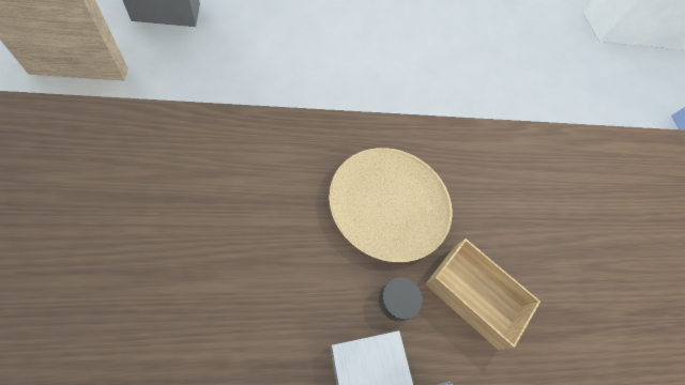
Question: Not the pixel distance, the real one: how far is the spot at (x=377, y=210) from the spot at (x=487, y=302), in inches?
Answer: 7.1

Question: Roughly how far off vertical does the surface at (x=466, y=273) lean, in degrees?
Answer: 90

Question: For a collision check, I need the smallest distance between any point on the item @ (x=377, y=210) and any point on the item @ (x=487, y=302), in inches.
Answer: 0.7

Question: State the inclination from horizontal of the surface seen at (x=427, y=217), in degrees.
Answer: 3

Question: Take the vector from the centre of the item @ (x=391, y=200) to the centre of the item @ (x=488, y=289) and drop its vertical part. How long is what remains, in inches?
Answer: 6.2

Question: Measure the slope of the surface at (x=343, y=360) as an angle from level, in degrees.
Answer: 0

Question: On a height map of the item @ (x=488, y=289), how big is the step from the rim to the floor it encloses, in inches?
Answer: 1.2

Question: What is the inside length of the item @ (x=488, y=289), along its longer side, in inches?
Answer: 4.2

